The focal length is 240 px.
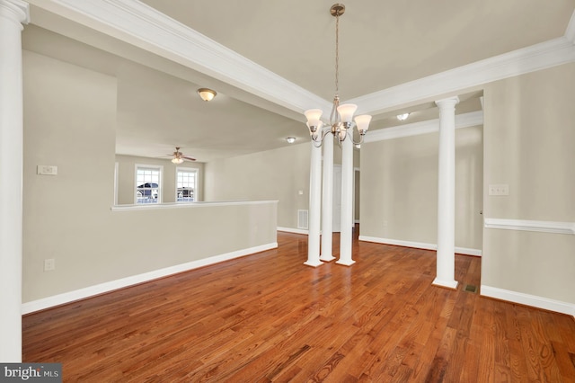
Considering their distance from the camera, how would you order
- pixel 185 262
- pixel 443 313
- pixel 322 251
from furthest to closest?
pixel 322 251 → pixel 185 262 → pixel 443 313

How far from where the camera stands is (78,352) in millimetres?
1853

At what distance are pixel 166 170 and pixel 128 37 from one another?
945 cm

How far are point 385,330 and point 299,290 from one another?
3.79ft

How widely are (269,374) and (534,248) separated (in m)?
3.07

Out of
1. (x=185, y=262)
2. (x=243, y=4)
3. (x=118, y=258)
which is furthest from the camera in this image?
(x=185, y=262)

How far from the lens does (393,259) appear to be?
449 centimetres

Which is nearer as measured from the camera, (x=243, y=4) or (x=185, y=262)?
(x=243, y=4)

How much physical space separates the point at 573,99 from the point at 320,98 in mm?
2863

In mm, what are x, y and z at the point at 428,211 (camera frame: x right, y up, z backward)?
(3103, -446, -5250)

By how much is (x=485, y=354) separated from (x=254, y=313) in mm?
1996

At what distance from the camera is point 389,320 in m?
2.35

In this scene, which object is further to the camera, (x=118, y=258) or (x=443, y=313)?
(x=118, y=258)

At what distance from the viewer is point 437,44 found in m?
2.49

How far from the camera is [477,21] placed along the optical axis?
84.4 inches

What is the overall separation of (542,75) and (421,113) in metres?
2.04

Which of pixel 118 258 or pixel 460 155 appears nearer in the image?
pixel 118 258

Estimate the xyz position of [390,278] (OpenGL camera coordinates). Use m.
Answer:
(1.52, -1.28, -3.51)

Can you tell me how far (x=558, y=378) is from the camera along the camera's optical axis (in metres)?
1.63

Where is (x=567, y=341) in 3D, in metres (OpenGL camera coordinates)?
(2.39, -1.28, -2.03)

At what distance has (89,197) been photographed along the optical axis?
112 inches

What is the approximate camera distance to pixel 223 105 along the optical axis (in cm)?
423

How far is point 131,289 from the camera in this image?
10.1 feet
